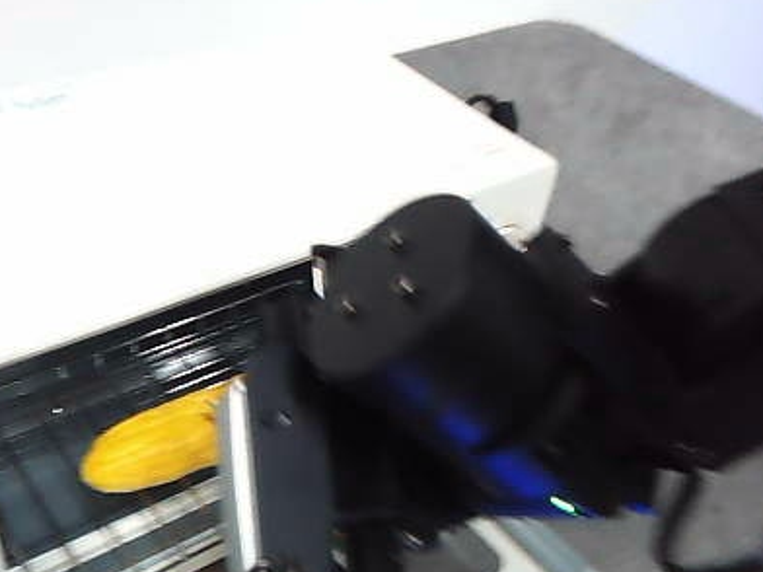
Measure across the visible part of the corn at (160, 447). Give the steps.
Real size ≈ 3.9 cm
Edge pixels: (146, 409), (174, 481)
Apparent size = sqrt((174 - 146)^2 + (481 - 409)^2) = 77 px
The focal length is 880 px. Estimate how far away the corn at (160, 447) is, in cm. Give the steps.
Depth = focal length * real size / apparent size = 880 * 3.9 / 77 = 44.6 cm
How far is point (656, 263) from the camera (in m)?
0.230
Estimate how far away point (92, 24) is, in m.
0.810
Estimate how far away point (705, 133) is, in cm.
92.5
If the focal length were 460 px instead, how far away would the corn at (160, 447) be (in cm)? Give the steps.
Depth = focal length * real size / apparent size = 460 * 3.9 / 77 = 23.3 cm
